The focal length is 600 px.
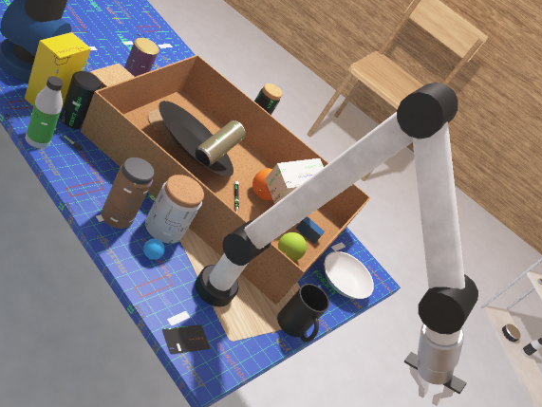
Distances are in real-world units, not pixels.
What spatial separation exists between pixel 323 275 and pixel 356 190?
0.252 metres

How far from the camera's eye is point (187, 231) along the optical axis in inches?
52.23

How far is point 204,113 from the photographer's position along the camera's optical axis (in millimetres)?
1667

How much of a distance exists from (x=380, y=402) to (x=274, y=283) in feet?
3.931

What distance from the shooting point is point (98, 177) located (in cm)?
130.8

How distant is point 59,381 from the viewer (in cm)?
171.0

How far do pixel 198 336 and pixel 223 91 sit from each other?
29.00 inches

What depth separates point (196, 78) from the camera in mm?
1653

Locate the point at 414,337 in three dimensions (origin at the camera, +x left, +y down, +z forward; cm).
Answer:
(-61.4, 57.4, 260.2)

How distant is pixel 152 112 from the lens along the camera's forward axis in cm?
155.0

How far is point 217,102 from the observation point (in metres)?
1.652

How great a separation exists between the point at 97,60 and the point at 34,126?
423 millimetres

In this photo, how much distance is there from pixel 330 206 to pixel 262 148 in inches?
9.53

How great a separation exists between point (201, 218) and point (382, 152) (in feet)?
1.694

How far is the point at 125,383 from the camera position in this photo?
71.16 inches

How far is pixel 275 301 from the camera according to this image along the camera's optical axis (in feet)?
4.261

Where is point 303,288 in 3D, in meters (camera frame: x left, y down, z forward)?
(-0.067, 0.178, 1.254)

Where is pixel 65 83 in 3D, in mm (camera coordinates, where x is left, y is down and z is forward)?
(464, -271, 1353)
